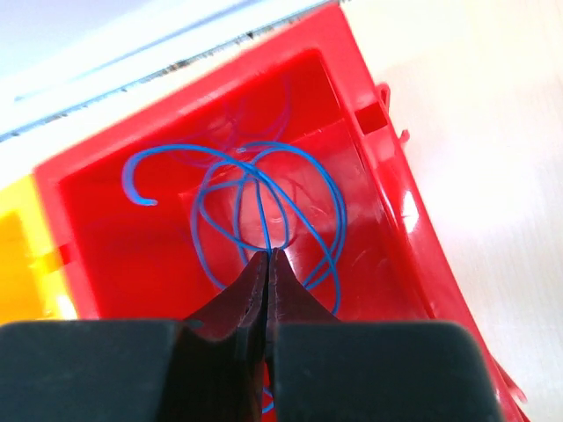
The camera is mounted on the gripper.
Query: Looking at this photo, what's the depth of the spot at pixel (x=263, y=200)?
Result: 17.6 centimetres.
Query: How do the spot at pixel (x=335, y=200) and the spot at pixel (x=15, y=33) compare, which is closer to the camera?
Result: Closer: the spot at pixel (x=335, y=200)
Query: what is distance of the spot at pixel (x=69, y=189) to the camera
Result: It's 11.8 centimetres away.
Query: How far is the spot at pixel (x=358, y=21) from where the picture was taken?
Result: 16.5 centimetres, roughly.
Query: Report the depth value at the spot at pixel (x=546, y=362).
Result: I'd say 14.7 centimetres.
Query: Give the depth of the spot at pixel (x=501, y=47) relative to the camera.
Result: 14.9 centimetres, roughly.
